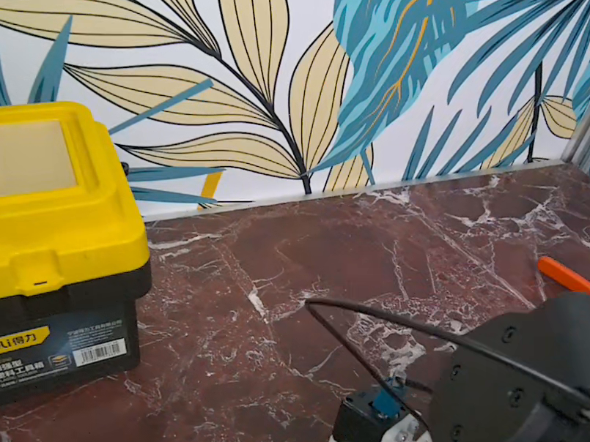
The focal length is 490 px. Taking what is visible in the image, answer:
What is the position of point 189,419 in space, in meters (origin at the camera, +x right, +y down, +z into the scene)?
(-0.093, 0.165, 0.413)

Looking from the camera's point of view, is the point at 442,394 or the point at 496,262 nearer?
the point at 442,394

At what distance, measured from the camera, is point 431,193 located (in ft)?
2.50

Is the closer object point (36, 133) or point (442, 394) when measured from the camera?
point (442, 394)

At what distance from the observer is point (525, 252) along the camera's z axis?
67.3 cm

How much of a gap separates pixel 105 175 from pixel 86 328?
118 millimetres

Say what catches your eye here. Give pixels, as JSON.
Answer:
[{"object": "thin black cable", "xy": [414, 325]}]

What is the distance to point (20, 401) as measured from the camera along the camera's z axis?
1.326ft

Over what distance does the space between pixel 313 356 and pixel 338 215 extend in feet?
0.79

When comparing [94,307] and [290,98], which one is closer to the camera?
[94,307]

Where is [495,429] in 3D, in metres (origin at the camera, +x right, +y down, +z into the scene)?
(0.067, 0.066, 0.159)

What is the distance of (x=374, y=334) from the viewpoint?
0.52m

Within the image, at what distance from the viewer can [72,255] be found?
0.33 metres

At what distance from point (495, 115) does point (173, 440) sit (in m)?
0.69

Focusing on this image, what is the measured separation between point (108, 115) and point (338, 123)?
0.989 feet

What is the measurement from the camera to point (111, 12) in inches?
20.60

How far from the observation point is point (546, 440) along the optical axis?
0.15 meters

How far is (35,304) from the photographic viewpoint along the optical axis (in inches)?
13.36
